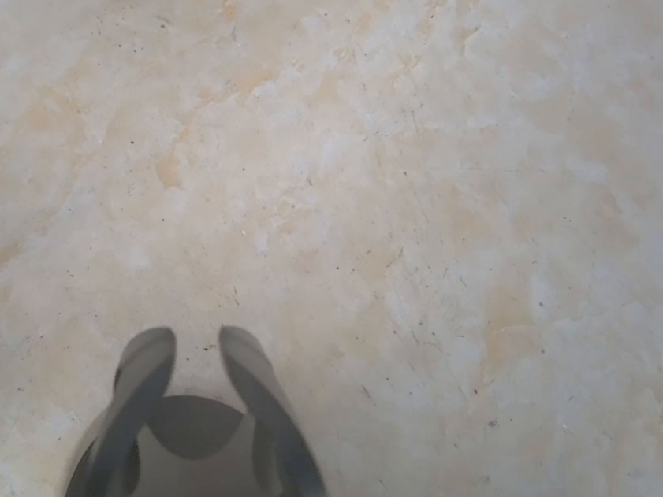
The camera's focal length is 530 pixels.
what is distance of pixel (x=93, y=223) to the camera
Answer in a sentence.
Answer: From the viewpoint of this photo, pixel (x=93, y=223) is 10.5 inches away.
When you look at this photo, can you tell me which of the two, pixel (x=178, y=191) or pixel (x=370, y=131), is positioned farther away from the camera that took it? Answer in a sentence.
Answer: Between pixel (x=178, y=191) and pixel (x=370, y=131), the greater distance from the camera belongs to pixel (x=370, y=131).
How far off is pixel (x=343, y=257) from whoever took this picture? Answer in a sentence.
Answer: The picture puts pixel (x=343, y=257) at a depth of 12.0 inches.
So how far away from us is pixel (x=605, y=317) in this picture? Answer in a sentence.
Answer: The picture puts pixel (x=605, y=317) at a depth of 13.4 inches.
